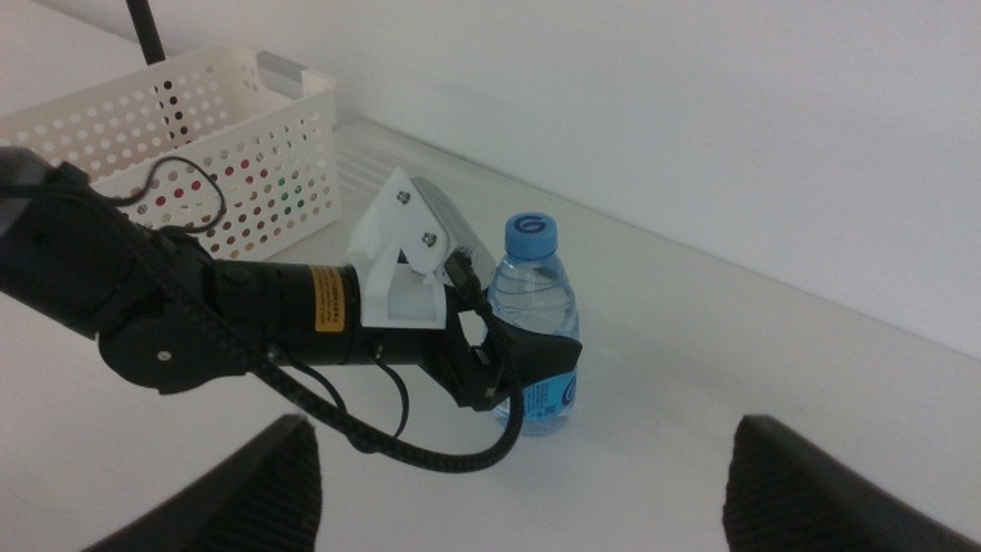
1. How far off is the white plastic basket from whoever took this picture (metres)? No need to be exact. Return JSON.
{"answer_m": 0.58}
